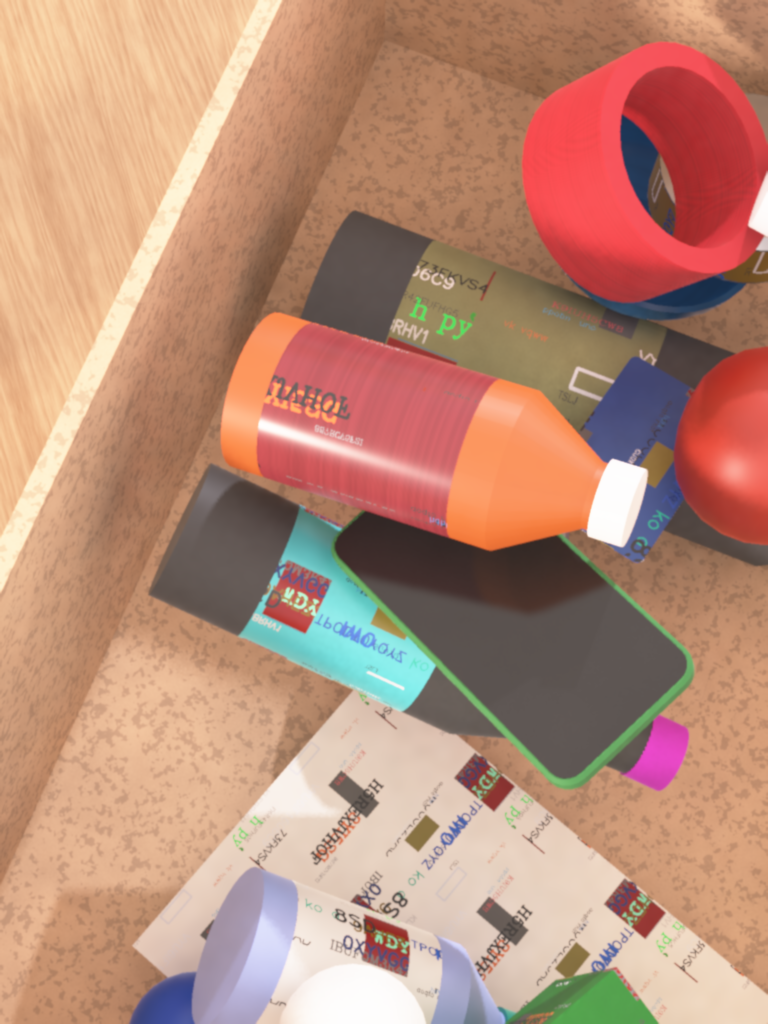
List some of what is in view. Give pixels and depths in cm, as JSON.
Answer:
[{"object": "bottle", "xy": [418, 440], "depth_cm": 68.7}]

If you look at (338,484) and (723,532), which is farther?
(723,532)

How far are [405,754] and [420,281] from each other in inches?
8.39

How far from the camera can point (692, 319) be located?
936mm

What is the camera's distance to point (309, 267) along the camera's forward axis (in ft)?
3.082

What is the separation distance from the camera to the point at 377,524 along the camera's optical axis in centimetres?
75.0

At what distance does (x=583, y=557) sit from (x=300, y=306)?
0.270 meters

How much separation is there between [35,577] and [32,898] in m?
0.210

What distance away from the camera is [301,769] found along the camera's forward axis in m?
0.849

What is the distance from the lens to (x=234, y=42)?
977 mm

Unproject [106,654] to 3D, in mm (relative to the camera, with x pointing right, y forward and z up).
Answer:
(-130, 882, -67)

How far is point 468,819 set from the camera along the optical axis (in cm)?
84.4

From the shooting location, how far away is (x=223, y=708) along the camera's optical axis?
0.876m

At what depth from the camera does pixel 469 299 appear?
0.842 m

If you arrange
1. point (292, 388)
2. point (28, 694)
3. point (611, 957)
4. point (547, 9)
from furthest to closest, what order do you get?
point (547, 9), point (611, 957), point (28, 694), point (292, 388)

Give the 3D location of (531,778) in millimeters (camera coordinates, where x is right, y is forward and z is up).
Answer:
(68, 870, -123)

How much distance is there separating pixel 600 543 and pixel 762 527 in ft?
0.493
